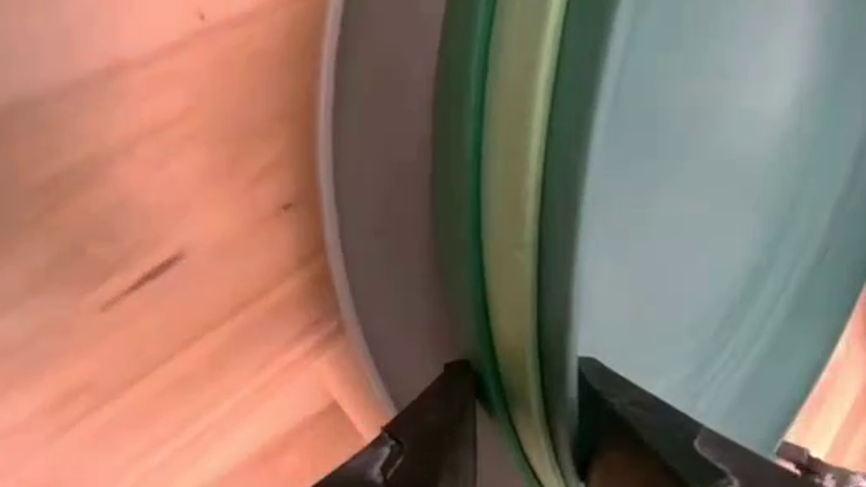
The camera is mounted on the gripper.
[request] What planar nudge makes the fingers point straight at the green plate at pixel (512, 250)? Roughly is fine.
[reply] 0 centimetres to the left and 3 centimetres up
